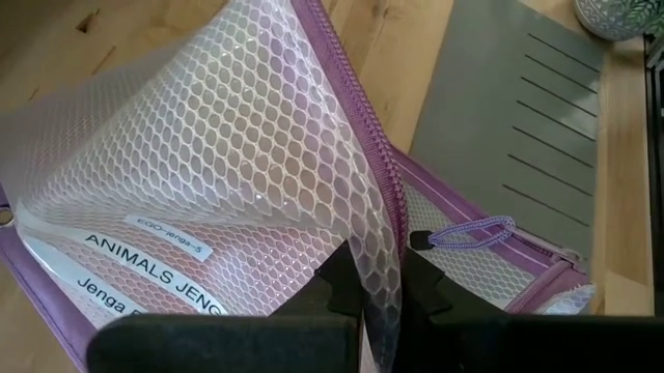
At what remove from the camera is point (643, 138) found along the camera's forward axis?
370mm

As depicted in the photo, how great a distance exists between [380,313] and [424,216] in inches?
7.73

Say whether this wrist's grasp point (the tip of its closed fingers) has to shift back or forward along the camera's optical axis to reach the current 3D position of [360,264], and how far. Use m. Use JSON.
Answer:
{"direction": "back", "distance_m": 0.029}

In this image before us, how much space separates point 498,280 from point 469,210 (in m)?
0.058

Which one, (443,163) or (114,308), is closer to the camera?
(114,308)

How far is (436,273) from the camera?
0.248ft

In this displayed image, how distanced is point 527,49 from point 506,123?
10.9 centimetres

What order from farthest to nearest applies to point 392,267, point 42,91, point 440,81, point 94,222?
point 440,81, point 42,91, point 94,222, point 392,267

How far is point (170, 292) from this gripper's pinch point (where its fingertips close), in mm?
127

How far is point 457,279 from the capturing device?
253 mm

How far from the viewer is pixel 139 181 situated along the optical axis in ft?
0.474

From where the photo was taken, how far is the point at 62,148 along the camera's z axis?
0.196 meters

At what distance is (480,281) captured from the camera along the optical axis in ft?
0.851

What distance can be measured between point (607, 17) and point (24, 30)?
0.566m

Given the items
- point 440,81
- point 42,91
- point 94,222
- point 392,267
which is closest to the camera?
point 392,267

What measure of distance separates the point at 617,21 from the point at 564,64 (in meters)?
0.096

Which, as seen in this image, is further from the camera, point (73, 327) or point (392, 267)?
point (73, 327)

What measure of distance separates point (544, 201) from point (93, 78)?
37.8cm

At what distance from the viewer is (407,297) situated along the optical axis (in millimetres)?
69

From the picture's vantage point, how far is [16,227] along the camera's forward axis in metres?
0.188

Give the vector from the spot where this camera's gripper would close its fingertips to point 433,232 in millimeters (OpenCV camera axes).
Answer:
(67, 13, 153)

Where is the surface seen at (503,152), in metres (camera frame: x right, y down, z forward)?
(0.156, -0.036, 0.310)

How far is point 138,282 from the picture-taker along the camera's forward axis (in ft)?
0.596

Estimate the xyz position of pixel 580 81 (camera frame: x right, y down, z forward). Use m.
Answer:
(0.274, -0.123, 0.370)

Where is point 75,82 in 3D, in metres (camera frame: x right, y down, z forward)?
(-0.181, -0.076, 0.231)

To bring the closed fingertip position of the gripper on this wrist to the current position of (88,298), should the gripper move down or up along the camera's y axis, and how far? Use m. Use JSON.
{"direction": "down", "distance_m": 0.040}

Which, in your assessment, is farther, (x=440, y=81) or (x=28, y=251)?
(x=440, y=81)
